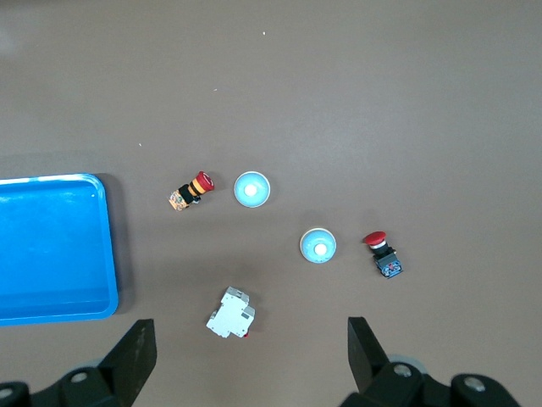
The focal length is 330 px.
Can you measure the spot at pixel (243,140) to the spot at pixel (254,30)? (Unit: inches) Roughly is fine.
around 7 in

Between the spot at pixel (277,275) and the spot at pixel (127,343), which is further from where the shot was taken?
the spot at pixel (277,275)

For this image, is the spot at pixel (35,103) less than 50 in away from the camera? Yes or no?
yes

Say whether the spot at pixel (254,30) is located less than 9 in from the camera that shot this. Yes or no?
no

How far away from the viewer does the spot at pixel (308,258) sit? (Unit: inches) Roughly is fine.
around 22 in

